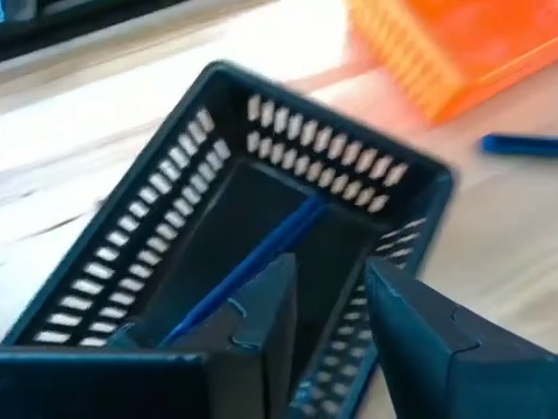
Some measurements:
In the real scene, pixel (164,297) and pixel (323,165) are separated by 10.0 cm, point to point.
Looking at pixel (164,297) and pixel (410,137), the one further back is pixel (410,137).
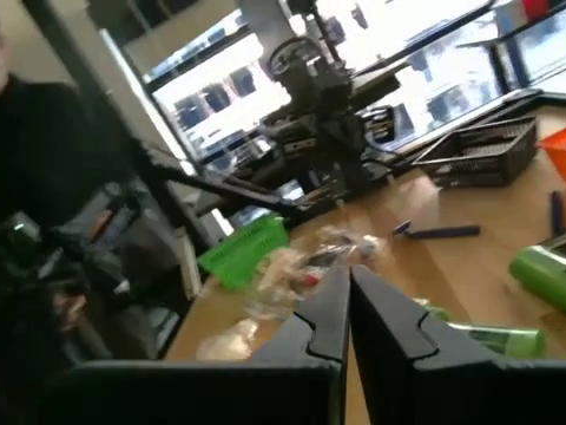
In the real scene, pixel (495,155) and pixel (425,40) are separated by 327.7 cm, point to point.
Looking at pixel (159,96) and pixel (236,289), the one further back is pixel (159,96).
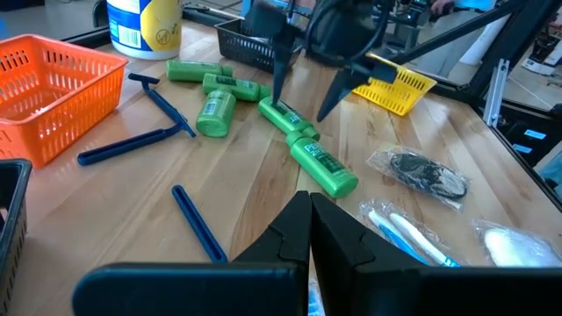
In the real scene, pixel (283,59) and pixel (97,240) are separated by 25.7 cm, point to point.
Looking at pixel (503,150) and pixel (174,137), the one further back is pixel (503,150).
